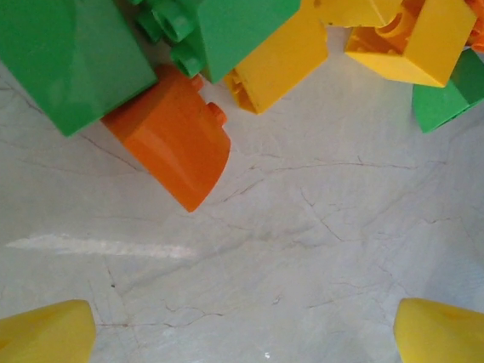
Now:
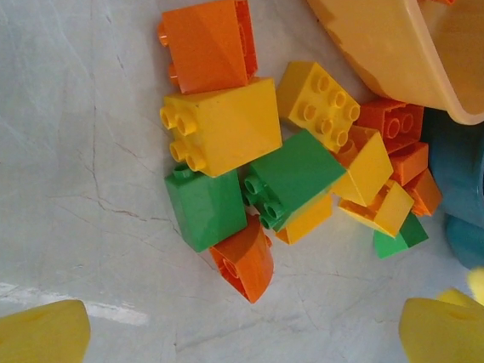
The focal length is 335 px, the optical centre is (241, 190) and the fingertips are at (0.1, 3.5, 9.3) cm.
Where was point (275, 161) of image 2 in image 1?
out of view
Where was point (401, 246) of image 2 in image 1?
[457, 105]
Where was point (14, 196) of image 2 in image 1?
out of view
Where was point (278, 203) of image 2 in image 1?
[173, 0]
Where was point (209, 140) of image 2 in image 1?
out of view
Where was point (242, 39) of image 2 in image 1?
out of view
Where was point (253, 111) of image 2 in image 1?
out of view
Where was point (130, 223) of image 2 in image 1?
out of view
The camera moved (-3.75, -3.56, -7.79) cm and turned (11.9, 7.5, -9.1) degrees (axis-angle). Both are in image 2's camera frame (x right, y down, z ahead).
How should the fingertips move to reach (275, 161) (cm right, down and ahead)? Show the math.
In image 1: out of view, so can't triangulate
Estimated depth ≈ 16.4 cm
Right of the camera = (x − centre x) × depth / focal length = (275 − 241) × 16.4 / 335 = 1.7 cm
Down from the camera = (y − centre y) × depth / focal length = (161 − 190) × 16.4 / 335 = -1.4 cm
From the fingertips = (right, down, depth) − fingertips = (1.7, -1.4, 16.4) − (0.1, 3.5, 9.3) = (1.6, -4.9, 7.1) cm
Would closing now pinch that exact spot? no
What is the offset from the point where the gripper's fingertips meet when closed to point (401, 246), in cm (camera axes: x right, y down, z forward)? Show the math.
In image 1: (457, 105)
Lens distortion: small
Corrected for the turn = (457, 105) rotated by (-11.9, -7.5, 9.1) degrees = (400, 208)
Parallax in y = 208 − 246 = -38 px
Pixels from centre = 208 − 190 = 18 px
Depth = (focal length × move down − pixels from centre × move ahead) / parallax = (335 × (-3.56) − 18 × (-7.79)) / (-38) = (-1192.6 − (-140.22)) / (-38) = -1052.38 / (-38) = 27.7 cm
Right of the camera ≈ 13.4 cm
Down from the camera ≈ 4.6 cm
From the fingertips = (right, down, depth) − fingertips = (13.4, 4.6, 27.7) − (0.1, 3.5, 9.3) = (13.3, 1.1, 18.4) cm
Would closing now pinch that exact spot? no
